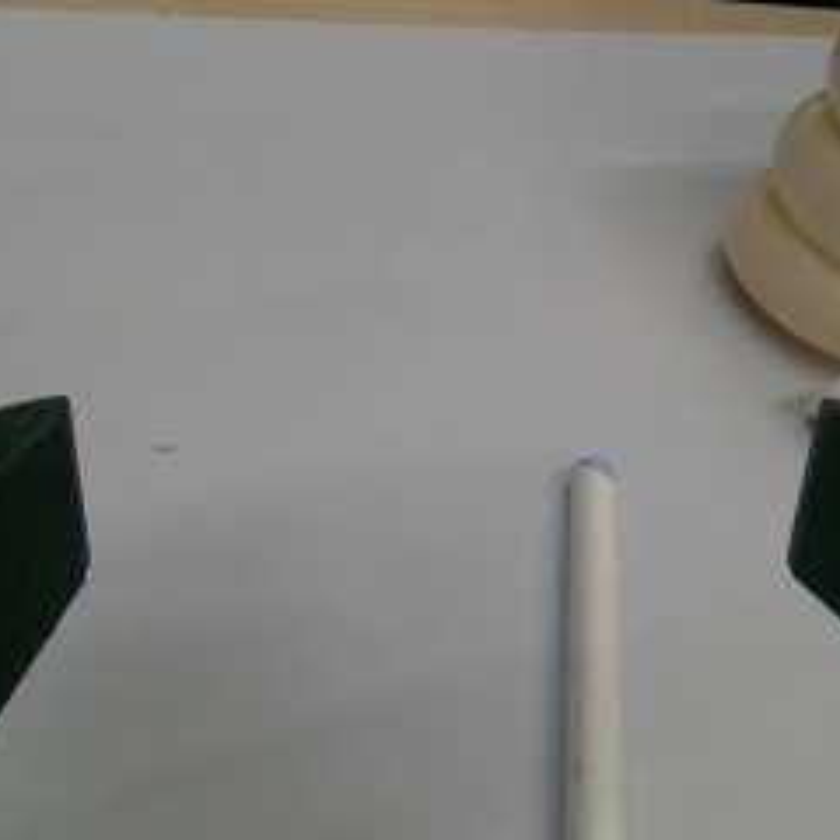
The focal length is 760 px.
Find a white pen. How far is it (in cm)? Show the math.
Pixel: (593, 645)
Edges: (565, 647), (621, 647)
Size in pixels = 621 − 565 = 56 px
True size ≈ 1.4 cm
Depth = focal length × true size ÷ size in pixels = 760 × 1.4 ÷ 56 = 19.0 cm
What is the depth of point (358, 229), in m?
0.269
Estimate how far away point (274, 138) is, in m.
0.293
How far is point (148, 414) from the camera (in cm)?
20.1
